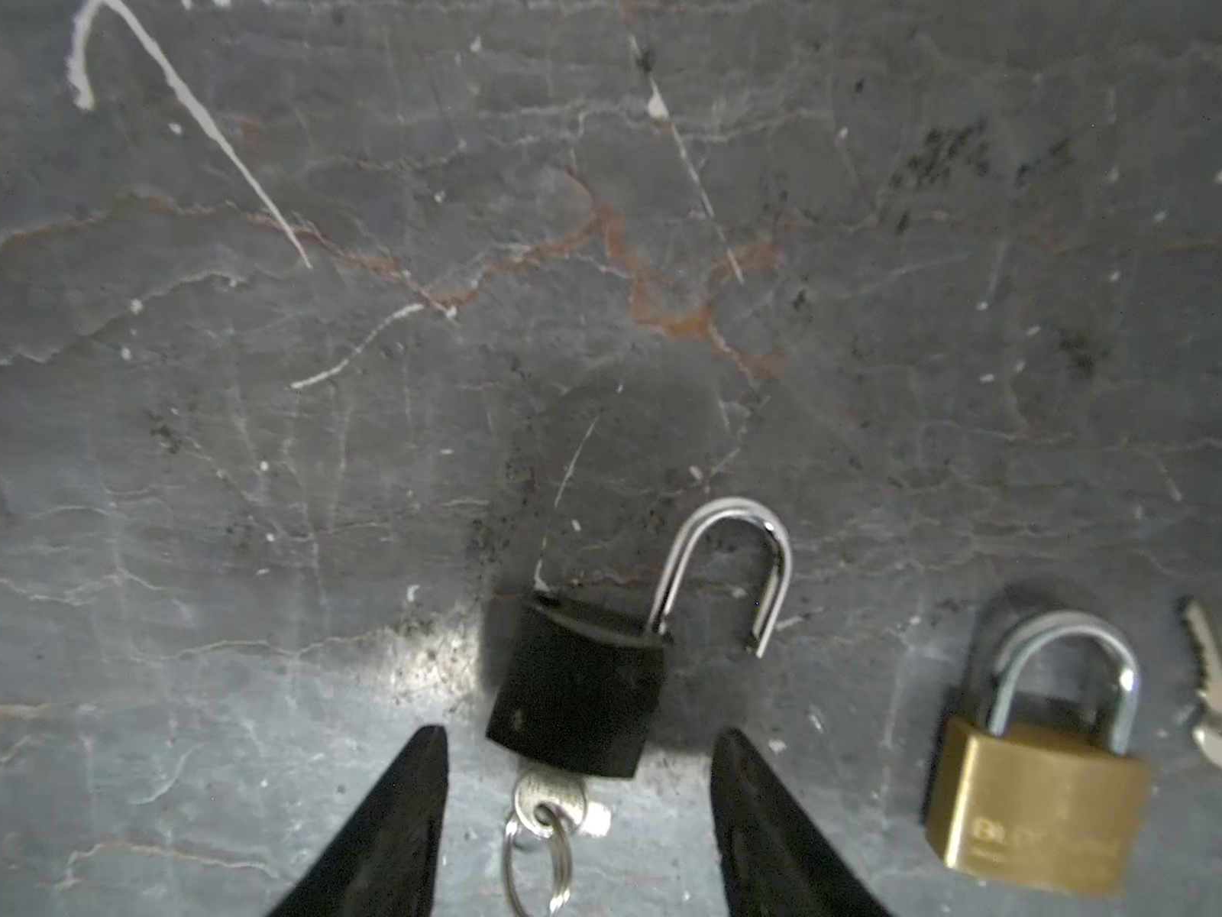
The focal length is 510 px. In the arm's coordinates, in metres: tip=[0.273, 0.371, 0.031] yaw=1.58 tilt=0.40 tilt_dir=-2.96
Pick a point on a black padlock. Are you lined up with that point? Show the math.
Black padlock: pixel (573, 698)
Where the gripper would land: (576, 738)
Offset right in the image ≈ 0.000 m
Offset up in the image ≈ 0.008 m
Image right, in the arm's axes = (cos(yaw), sin(yaw)) = (cos(1.58), sin(1.58)) = (-0.009, 1.000)
Image up, in the arm's axes = (-sin(yaw), cos(yaw)) = (-1.000, -0.009)
Move = offset right * image right + offset up * image up = 0.000 * (-0.009, 1.000) + 0.008 * (-1.000, -0.009) = (-0.008, 0.000) m
Target = tip + move = (0.273, 0.371) + (-0.008, 0.000) = (0.265, 0.371) m
Length of the move = sqrt((-0.008)^2 + 0.000^2) = 0.008 m
Lined up (within 0.02 m)? 0.008 < 0.02, so yes
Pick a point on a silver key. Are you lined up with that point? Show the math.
Silver key: pixel (551, 797)
Where the gripper would land: (576, 738)
Offset right in the image ≈ -0.006 m
Offset up in the image ≈ -0.019 m
Image right, in the arm's axes = (cos(yaw), sin(yaw)) = (cos(1.58), sin(1.58)) = (-0.009, 1.000)
Image up, in the arm's axes = (-sin(yaw), cos(yaw)) = (-1.000, -0.009)
Move = offset right * image right + offset up * image up = -0.006 * (-0.009, 1.000) + (-0.019) * (-1.000, -0.009) = (0.019, -0.006) m
Target = tip + move = (0.273, 0.371) + (0.019, -0.006) = (0.292, 0.365) m
Length of the move = sqrt(0.019^2 + (-0.006)^2) = 0.01992 m
Lined up (within 0.02 m)? 0.01992 < 0.02, so yes
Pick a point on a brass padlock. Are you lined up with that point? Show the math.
Brass padlock: pixel (1038, 801)
Where the gripper would land: (576, 738)
Offset right in the image ≈ 0.090 m
Offset up in the image ≈ -0.013 m
Image right, in the arm's axes = (cos(yaw), sin(yaw)) = (cos(1.58), sin(1.58)) = (-0.009, 1.000)
Image up, in the arm's axes = (-sin(yaw), cos(yaw)) = (-1.000, -0.009)
Move = offset right * image right + offset up * image up = 0.090 * (-0.009, 1.000) + (-0.013) * (-1.000, -0.009) = (0.012, 0.090) m
Target = tip + move = (0.273, 0.371) + (0.012, 0.090) = (0.285, 0.461) m
Length of the move = sqrt(0.012^2 + 0.090^2) = 0.091 m
Lined up (within 0.02 m)? 0.091 >= 0.02, so no
